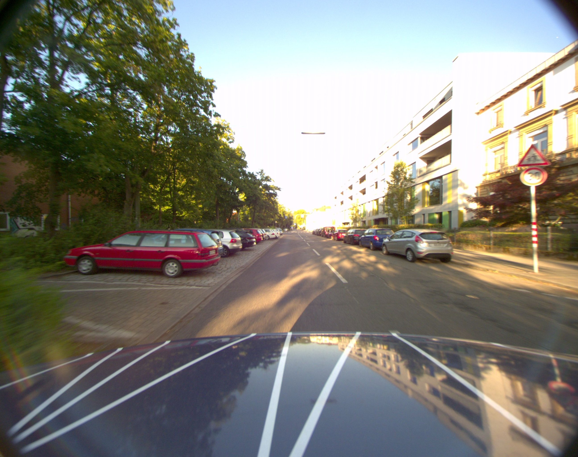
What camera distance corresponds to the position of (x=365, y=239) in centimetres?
1469

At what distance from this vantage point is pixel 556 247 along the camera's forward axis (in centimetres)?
874

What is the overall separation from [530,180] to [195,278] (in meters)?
11.3

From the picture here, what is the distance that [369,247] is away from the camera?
13921 mm

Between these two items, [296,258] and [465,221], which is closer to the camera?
[296,258]

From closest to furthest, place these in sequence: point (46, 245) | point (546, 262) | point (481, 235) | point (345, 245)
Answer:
point (46, 245) → point (546, 262) → point (481, 235) → point (345, 245)

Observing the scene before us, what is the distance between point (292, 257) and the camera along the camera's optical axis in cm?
1133

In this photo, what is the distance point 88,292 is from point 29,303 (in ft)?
9.48

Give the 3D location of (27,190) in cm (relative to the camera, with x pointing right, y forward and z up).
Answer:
(-1884, 1457, 289)

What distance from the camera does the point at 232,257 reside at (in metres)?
11.6

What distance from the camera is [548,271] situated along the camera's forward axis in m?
7.33

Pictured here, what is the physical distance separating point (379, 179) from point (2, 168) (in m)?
39.3

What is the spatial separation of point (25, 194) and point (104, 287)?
1847 centimetres

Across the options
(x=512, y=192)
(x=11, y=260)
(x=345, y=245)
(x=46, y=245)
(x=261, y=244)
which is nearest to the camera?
(x=11, y=260)

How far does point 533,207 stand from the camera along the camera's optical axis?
9.66m

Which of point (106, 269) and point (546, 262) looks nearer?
point (106, 269)

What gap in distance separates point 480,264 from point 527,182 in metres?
3.65

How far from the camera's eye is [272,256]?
39.9 ft

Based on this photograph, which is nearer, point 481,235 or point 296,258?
point 296,258

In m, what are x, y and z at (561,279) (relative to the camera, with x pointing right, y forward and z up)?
(8.35, 6.24, -1.49)

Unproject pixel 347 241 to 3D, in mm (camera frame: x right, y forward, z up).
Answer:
(5470, 19480, -989)

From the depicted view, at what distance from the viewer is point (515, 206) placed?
1052 centimetres

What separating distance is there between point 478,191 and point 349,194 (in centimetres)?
3720
